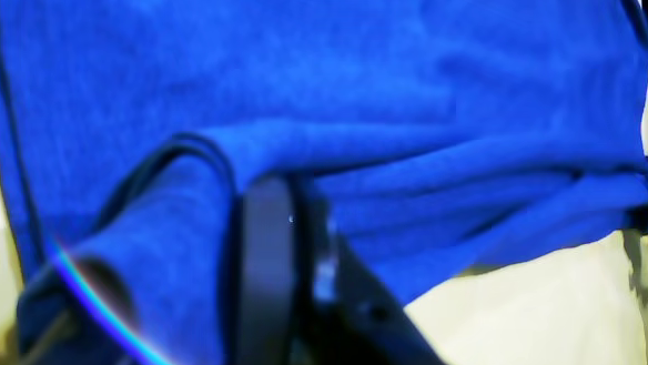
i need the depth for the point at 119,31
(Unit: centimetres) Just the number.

14.5

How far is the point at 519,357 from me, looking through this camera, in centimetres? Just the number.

29.9

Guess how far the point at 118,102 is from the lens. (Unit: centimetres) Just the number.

14.2

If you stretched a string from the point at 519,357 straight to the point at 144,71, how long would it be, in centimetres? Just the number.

23.4

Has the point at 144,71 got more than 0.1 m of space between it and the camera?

yes

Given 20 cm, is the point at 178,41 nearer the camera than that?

yes

